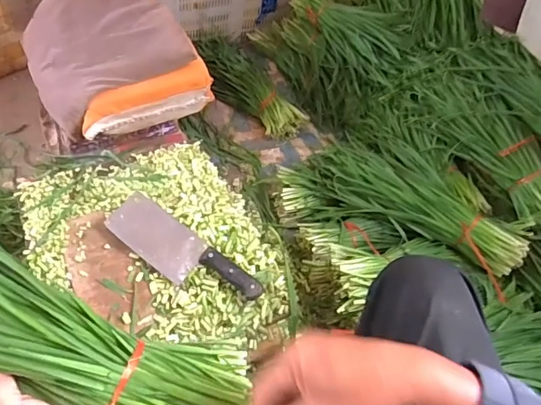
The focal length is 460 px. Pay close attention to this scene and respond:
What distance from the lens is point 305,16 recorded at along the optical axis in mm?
1400

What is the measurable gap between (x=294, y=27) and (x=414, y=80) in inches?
17.89

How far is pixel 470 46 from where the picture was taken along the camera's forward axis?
3.856 feet

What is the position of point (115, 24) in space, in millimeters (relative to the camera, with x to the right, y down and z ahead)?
(-377, -434, 1072)

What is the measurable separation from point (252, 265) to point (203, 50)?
966 mm

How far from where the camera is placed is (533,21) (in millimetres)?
1069

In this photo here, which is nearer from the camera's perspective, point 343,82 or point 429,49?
point 429,49

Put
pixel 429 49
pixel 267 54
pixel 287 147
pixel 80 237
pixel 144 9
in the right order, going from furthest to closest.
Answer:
pixel 267 54 > pixel 287 147 > pixel 429 49 > pixel 144 9 > pixel 80 237

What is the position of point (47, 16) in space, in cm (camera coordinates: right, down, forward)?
(-56.1, -46.8, 109.5)

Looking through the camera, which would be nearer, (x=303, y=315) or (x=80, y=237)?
(x=80, y=237)

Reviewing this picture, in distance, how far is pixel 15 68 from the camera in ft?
4.779

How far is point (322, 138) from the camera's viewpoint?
1327mm

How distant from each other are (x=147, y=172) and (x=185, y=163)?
3.00 inches

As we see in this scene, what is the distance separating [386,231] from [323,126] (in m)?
0.470

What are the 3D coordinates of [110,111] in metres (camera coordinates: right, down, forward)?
(-0.366, -0.208, 1.013)

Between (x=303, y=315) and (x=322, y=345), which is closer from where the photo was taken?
(x=322, y=345)

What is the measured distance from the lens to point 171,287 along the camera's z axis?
2.313 feet

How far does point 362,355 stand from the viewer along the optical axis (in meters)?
0.357

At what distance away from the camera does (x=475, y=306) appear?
1.884 ft

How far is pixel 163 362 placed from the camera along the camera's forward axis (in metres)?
0.442

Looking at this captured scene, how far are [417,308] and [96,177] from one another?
0.629 meters

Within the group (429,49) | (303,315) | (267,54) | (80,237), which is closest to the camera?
(80,237)

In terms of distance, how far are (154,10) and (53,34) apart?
0.256 meters
